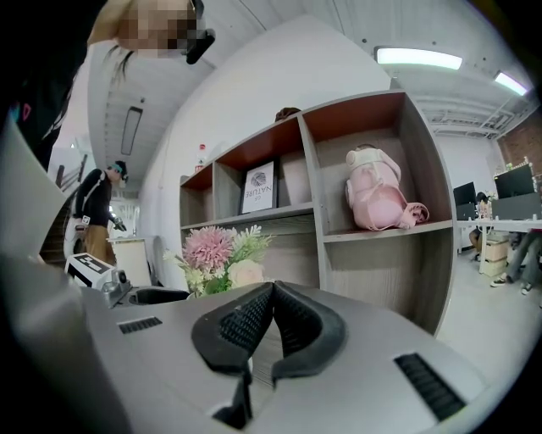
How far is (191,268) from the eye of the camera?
135 mm

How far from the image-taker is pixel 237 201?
481 millimetres

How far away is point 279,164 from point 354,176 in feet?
0.857

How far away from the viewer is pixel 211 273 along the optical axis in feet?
0.440

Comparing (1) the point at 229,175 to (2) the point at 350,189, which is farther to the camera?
(1) the point at 229,175

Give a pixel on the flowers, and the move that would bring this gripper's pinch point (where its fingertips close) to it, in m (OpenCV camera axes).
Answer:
(216, 254), offset (-0.059, -0.007, 0.036)

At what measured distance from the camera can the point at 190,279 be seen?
0.431 feet

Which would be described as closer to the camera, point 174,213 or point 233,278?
point 233,278

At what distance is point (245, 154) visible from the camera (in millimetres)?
397

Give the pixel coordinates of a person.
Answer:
[97,212]

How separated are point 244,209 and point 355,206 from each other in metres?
0.335

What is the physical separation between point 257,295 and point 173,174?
131.4 cm

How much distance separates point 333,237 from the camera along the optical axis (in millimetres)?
214

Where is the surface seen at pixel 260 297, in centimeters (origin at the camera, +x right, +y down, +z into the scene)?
(-0.9, 6.0, 8.4)

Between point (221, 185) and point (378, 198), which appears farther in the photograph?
point (221, 185)

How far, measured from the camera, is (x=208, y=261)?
0.136 metres

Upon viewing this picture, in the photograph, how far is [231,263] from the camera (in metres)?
0.150

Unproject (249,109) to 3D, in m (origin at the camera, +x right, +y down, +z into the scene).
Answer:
(-0.108, -0.505, 0.502)

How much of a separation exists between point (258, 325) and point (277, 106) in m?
0.634
